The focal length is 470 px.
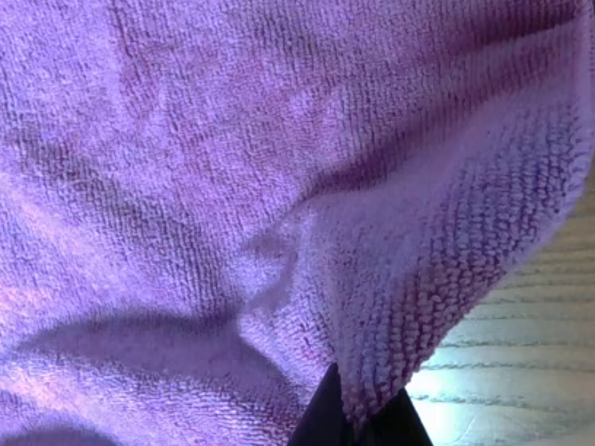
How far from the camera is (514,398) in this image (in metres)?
0.157

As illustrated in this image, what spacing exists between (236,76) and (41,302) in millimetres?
117

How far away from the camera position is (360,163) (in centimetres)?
14.2

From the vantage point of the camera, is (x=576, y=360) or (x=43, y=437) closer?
(x=576, y=360)

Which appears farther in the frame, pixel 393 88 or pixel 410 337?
pixel 393 88

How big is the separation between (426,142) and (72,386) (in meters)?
0.160

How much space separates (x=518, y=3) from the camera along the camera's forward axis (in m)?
0.121

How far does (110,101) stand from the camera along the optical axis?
0.165 meters

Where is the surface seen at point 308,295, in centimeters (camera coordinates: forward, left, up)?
(13.7, -0.4, -2.1)

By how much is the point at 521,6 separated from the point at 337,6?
5.1cm

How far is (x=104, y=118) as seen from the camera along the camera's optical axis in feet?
0.548

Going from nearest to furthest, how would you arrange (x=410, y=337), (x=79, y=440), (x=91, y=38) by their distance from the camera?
(x=410, y=337)
(x=91, y=38)
(x=79, y=440)

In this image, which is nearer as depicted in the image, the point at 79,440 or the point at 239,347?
the point at 239,347

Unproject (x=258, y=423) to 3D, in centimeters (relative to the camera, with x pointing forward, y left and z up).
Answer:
(16.1, 1.2, -6.7)

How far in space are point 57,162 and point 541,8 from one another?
162mm

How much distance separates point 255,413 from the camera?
0.527 ft

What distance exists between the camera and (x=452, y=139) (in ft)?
0.395

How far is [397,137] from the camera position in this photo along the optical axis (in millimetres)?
136

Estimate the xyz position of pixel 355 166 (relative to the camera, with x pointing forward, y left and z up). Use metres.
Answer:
(0.143, -0.018, 0.017)

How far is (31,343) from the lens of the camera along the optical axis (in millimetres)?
199

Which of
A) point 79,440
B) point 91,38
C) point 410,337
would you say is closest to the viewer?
point 410,337

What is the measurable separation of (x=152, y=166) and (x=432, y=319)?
0.385ft

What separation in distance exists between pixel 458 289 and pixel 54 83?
151 millimetres
